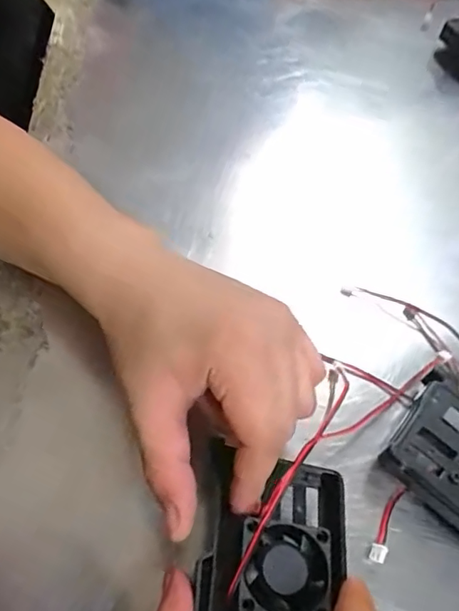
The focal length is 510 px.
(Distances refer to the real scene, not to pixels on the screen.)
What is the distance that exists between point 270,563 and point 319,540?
25mm

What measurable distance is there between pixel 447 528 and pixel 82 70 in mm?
467

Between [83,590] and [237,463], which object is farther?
[83,590]

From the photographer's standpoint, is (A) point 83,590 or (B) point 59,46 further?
(B) point 59,46

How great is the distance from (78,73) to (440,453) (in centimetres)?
43.2

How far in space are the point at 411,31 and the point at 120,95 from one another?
0.31 meters

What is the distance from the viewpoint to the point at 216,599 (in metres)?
0.21

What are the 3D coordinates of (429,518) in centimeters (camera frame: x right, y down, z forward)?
(10.7, 11.6, 27.6)

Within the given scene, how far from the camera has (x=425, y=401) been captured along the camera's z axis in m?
0.30

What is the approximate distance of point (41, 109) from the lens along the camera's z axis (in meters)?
0.45

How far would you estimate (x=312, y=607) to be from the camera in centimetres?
21.0

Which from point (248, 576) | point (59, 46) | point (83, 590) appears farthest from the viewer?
point (59, 46)

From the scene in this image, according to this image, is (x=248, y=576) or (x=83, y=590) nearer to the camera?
(x=248, y=576)

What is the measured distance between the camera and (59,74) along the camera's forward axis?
472 mm

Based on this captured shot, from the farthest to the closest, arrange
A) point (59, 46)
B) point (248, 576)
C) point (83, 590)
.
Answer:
point (59, 46) > point (83, 590) > point (248, 576)

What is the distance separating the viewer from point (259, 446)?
213mm

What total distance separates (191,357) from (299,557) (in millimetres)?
103

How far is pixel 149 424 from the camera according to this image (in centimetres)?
22.0

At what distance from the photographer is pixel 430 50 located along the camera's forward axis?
0.56 metres

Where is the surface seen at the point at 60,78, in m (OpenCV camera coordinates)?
(-0.153, -0.200, 0.467)

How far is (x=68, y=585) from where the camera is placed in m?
0.42

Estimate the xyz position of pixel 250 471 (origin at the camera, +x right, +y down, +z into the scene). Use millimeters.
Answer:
(9, 74, 221)

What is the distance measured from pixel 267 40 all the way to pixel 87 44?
0.17 meters
